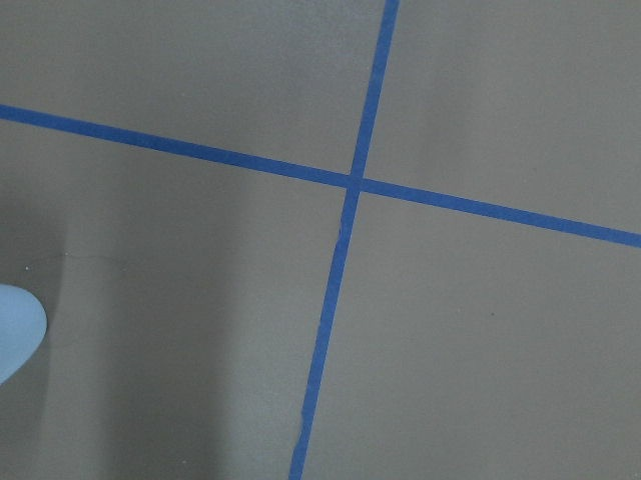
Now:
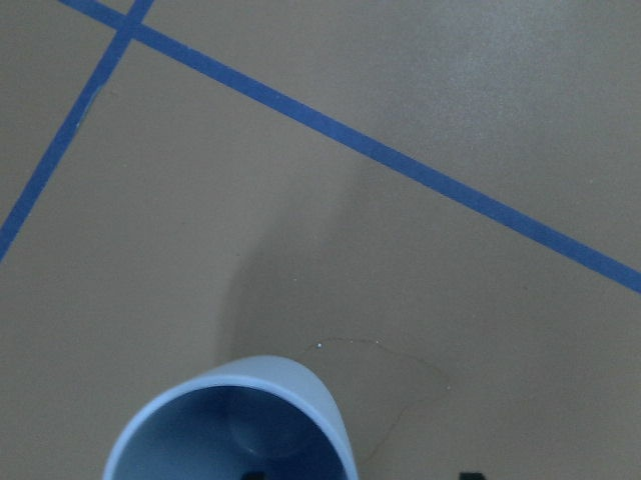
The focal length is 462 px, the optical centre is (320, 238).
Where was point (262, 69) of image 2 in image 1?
out of view
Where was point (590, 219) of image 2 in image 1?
[189, 123]
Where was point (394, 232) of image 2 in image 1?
[53, 173]
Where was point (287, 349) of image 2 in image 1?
[6, 278]
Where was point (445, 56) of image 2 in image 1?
[47, 29]
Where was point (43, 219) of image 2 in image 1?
out of view
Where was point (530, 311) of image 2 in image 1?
[166, 201]
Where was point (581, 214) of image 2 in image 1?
[182, 122]
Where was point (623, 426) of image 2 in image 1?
[251, 259]
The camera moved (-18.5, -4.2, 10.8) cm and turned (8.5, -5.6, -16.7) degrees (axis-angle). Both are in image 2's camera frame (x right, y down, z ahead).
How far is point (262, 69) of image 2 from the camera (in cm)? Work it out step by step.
In image 1: out of view, so can't triangulate
Depth by eye: about 25.7 cm
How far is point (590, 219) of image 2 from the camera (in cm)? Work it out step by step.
In image 1: (189, 123)
Lens distortion: small
Corrected for the turn = (189, 123) rotated by (-8.5, 5.6, 16.7) degrees = (266, 170)
Disparity in x = 266 - 590 = -324 px
Pixels from centre = 266 - 320 = -54 px
Depth = (focal length * move right - pixels from centre * move ahead) / disparity = (462 * (-18.5) - (-54) * 10.8) / (-324) = (-8547 - (-583.2)) / (-324) = -7963.8 / (-324) = 24.6 cm
